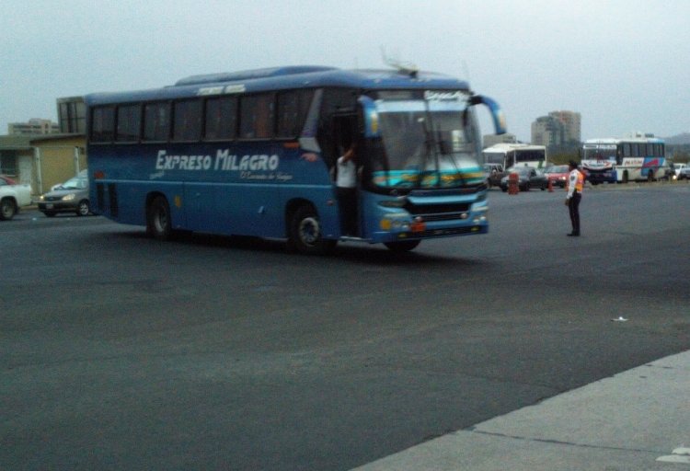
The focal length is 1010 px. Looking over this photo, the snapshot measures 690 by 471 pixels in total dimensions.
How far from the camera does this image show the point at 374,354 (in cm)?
962

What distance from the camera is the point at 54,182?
52781mm

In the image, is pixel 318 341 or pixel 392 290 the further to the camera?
pixel 392 290

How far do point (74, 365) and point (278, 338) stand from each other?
225 centimetres

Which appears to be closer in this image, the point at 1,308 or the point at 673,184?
the point at 1,308

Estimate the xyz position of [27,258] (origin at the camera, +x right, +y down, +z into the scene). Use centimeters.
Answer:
(-629, 45, 2003)

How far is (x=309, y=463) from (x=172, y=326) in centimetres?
581

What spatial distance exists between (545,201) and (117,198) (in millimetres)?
23127

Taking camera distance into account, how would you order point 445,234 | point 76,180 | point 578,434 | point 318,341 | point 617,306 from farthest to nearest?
point 76,180 → point 445,234 → point 617,306 → point 318,341 → point 578,434

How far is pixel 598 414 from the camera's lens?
715cm

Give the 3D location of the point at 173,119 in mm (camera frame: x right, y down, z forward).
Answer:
(-3781, -2565, 22297)

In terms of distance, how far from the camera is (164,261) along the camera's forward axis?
19.0 metres

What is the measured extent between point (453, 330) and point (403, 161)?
22.4 ft

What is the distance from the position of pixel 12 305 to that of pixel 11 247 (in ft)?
30.9

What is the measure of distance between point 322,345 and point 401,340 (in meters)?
0.82

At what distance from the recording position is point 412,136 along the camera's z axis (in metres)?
17.5

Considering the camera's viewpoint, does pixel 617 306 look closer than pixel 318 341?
No

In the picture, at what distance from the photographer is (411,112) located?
17.6 metres

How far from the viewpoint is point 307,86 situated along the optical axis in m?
18.7

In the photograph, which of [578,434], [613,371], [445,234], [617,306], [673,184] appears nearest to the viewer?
[578,434]

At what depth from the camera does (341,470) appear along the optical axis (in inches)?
235

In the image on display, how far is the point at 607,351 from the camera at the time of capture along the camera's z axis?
956 centimetres

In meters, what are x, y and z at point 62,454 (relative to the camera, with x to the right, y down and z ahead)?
(-1.78, 1.38, 6.37)
